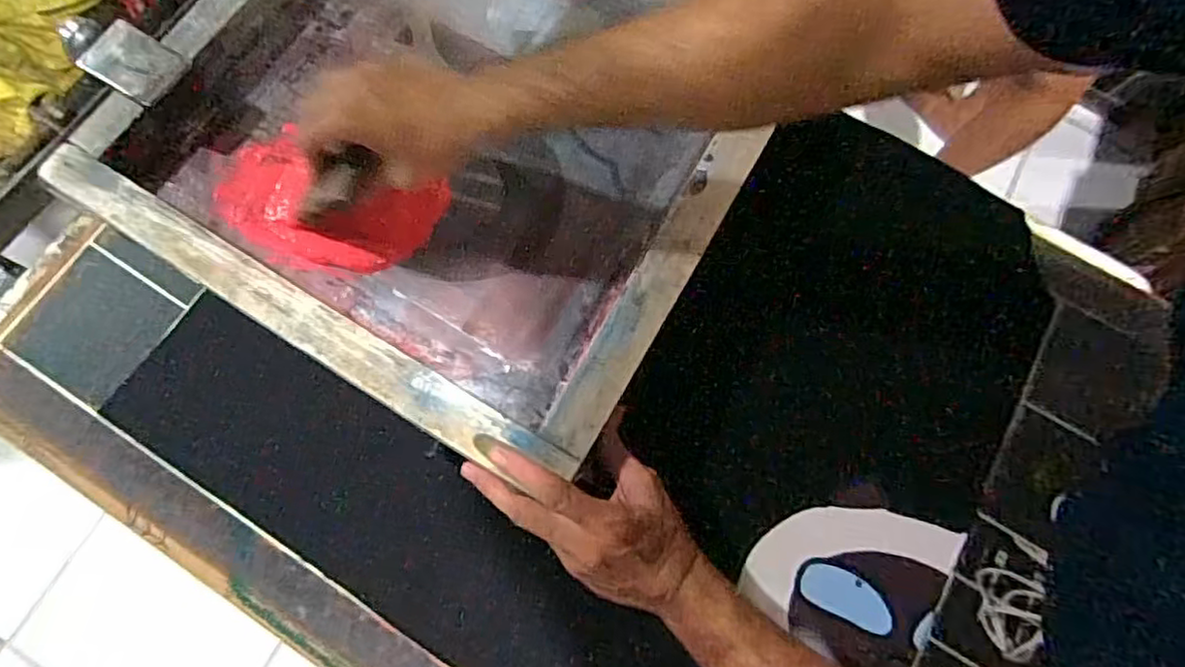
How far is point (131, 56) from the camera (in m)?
0.517
